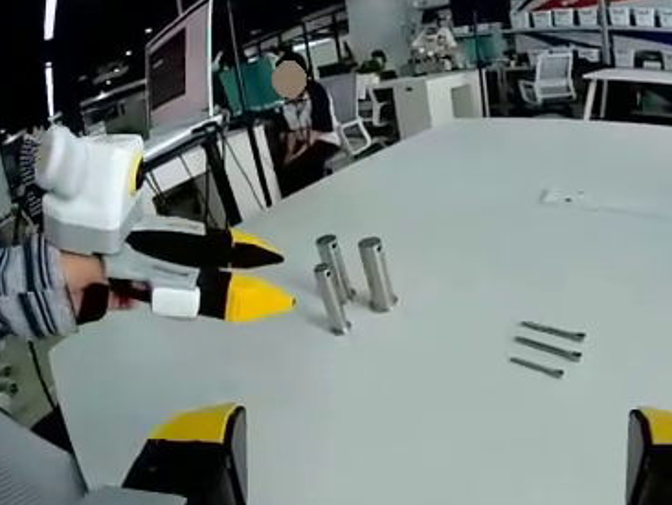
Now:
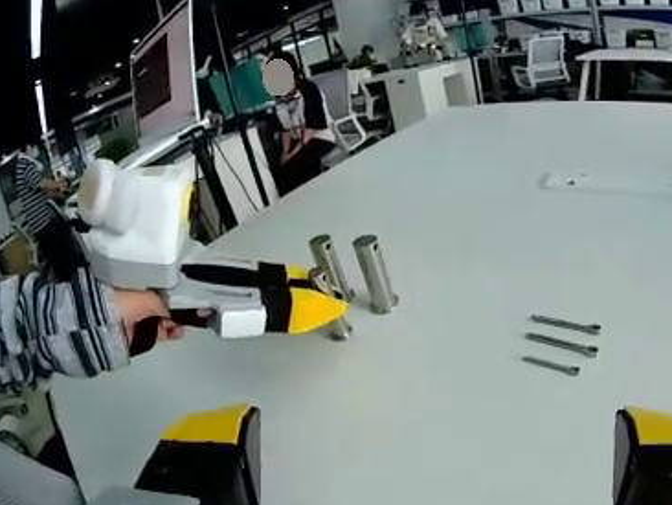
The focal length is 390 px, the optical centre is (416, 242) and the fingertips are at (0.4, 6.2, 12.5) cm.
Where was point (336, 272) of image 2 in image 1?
[340, 270]
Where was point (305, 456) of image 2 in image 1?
[298, 443]
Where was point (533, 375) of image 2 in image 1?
[520, 377]
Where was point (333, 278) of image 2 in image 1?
[336, 275]
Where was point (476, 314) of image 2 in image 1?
[470, 318]
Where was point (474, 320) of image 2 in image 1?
[468, 323]
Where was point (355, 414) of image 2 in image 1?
[349, 404]
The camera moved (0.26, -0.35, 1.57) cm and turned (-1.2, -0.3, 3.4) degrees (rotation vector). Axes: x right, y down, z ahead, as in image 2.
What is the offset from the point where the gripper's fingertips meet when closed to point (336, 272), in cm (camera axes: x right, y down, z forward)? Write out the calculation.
Same point in image 1: (340, 270)
Lens distortion: small
Without the rotation = (340, 270) rotated by (1.2, 0.3, -3.4) degrees = (344, 266)
Disparity in x = 344 - 336 = 8 px, too small to triangulate
Depth: about 33.0 cm
Right of the camera = (x - centre x) * depth / focal length = (336 - 416) * 33.0 / 390 = -6.8 cm
Down from the camera = (y - centre y) * depth / focal length = (272 - 242) * 33.0 / 390 = 2.5 cm
From the fingertips = (right, down, depth) - fingertips = (-6.8, 2.5, 33.0) - (0.4, 6.2, 12.5) = (-7.2, -3.7, 20.5) cm
If I closed now, would that point be between the fingertips? no
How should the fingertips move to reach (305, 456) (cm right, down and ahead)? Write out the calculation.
Same point in image 1: (298, 443)
Lens distortion: too large to triangulate
Depth: about 20.5 cm
Right of the camera: about -6.7 cm
Down from the camera: about 13.1 cm
From the fingertips = (right, down, depth) - fingertips = (-6.7, 13.1, 20.5) - (0.4, 6.2, 12.5) = (-7.1, 6.9, 8.0) cm
If I closed now, would that point be between the fingertips? no
